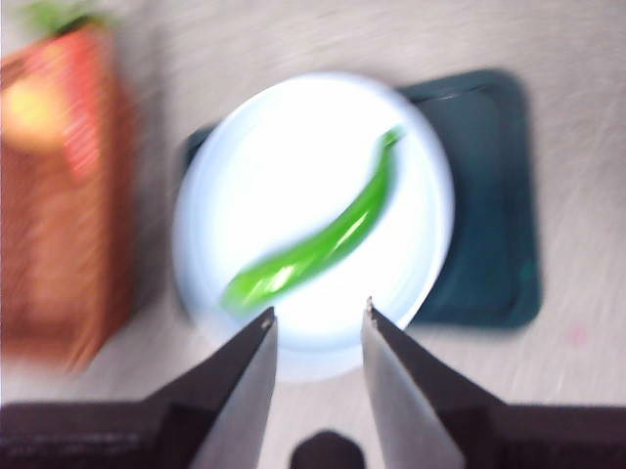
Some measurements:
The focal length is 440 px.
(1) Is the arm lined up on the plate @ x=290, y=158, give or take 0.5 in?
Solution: No.
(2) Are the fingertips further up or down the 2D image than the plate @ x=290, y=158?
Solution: The fingertips are further down in the 2D image.
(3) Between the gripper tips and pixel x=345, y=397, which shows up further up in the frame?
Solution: The gripper tips are further up in the frame.
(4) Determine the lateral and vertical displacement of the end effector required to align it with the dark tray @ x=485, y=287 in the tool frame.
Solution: In the gripper's frame, pointing the fingers straight at the dark tray @ x=485, y=287 calls for a shift of 3.8 in to the right and 2.0 in down.
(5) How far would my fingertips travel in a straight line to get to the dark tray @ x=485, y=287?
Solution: The distance from the fingertips to the dark tray is 6.2 in.
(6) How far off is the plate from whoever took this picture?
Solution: The distance from the camera to the plate is 12.7 in.
